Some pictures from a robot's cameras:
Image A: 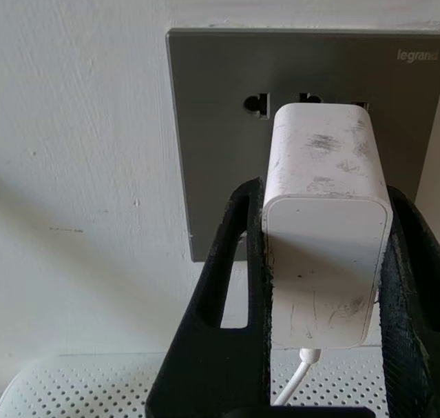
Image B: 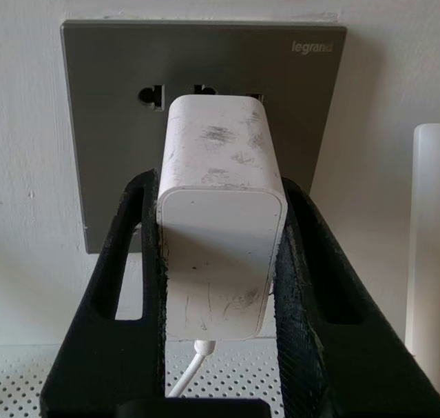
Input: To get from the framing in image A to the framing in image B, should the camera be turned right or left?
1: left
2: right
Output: 2
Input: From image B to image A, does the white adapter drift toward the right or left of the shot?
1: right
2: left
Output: 1
